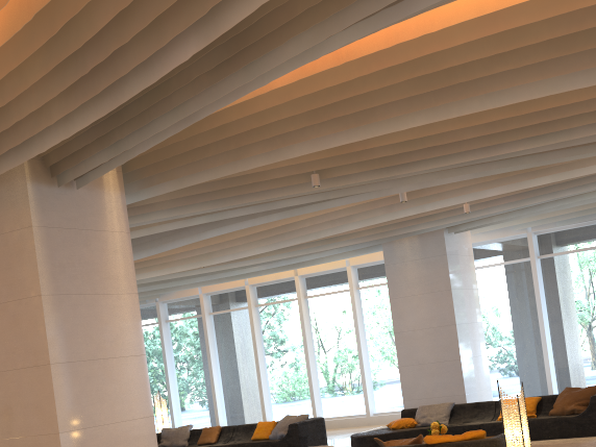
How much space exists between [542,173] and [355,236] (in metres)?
4.60

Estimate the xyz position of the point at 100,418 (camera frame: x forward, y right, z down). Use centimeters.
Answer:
(871, -186, 184)

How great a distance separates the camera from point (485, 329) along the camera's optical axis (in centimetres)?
1855

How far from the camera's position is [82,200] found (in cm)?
913

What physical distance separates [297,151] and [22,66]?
2790mm

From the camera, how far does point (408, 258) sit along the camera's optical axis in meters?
16.6

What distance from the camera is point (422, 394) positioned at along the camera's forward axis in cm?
1635

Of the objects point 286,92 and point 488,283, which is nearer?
point 286,92

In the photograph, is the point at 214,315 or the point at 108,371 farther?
the point at 214,315

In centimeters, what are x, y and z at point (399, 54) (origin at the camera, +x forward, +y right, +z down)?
(749, 81, -132)

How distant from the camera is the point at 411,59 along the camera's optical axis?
7.42 m

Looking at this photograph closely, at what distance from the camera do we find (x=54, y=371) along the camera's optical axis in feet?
27.5

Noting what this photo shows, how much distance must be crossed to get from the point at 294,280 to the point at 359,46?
13.9 meters

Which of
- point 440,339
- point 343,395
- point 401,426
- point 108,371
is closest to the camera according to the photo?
point 108,371

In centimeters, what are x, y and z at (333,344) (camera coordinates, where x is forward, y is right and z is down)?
(2048, 80, 269)

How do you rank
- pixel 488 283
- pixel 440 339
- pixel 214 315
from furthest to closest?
pixel 214 315
pixel 488 283
pixel 440 339

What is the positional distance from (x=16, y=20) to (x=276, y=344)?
1570cm

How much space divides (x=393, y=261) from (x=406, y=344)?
5.05 feet

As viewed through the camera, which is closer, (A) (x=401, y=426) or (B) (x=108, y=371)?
(B) (x=108, y=371)

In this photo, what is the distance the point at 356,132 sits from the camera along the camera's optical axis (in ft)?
27.8

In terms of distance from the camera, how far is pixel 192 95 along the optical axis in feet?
22.4

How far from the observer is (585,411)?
1245cm

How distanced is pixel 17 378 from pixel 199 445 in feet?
28.0
